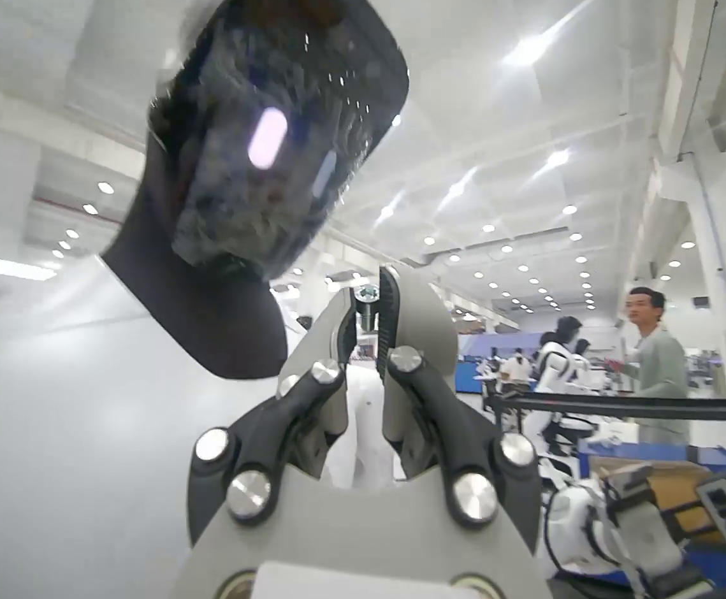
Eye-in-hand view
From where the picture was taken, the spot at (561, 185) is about 451.5 cm away.
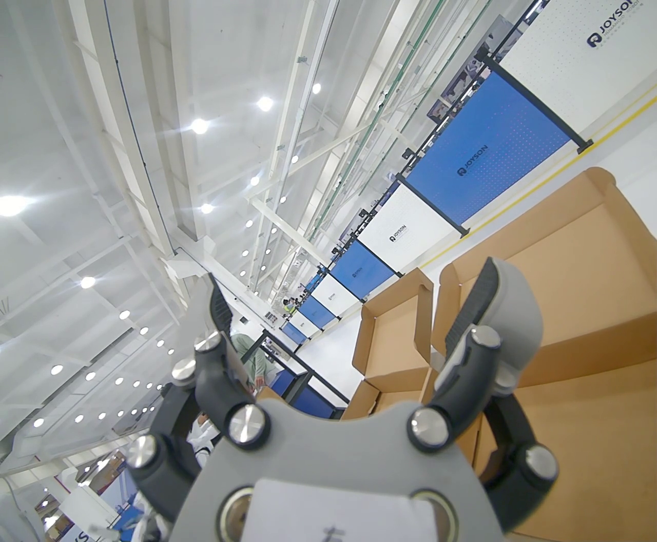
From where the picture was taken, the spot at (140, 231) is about 386.9 cm away.
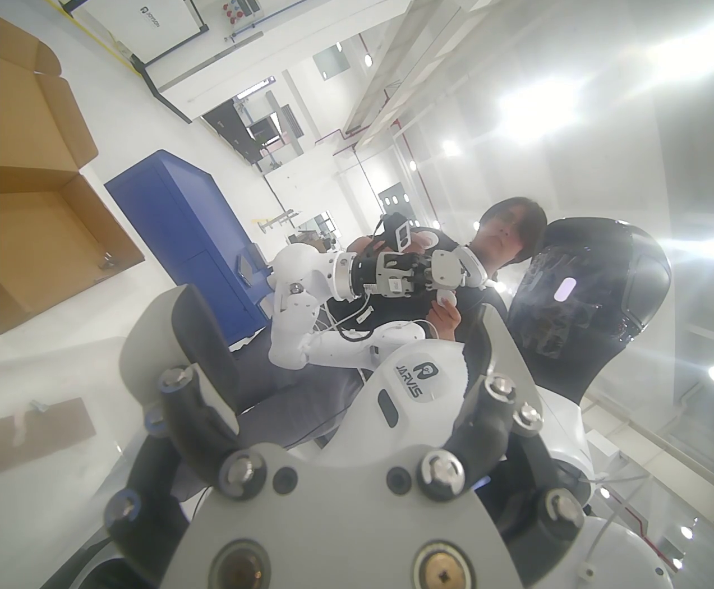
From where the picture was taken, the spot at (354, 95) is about 602.2 cm away.
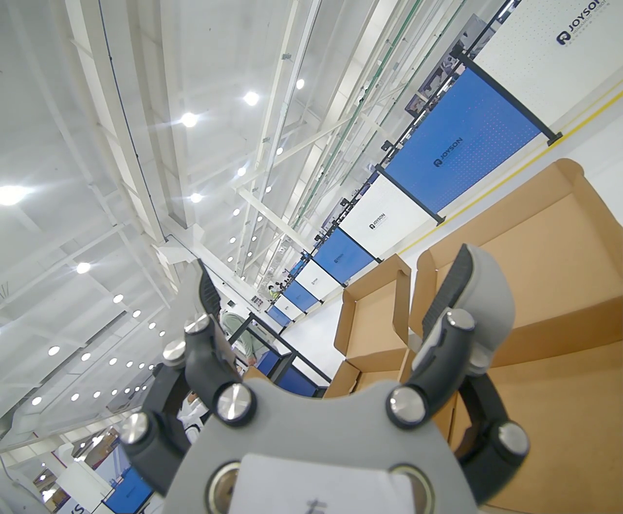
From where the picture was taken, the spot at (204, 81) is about 329.9 cm away.
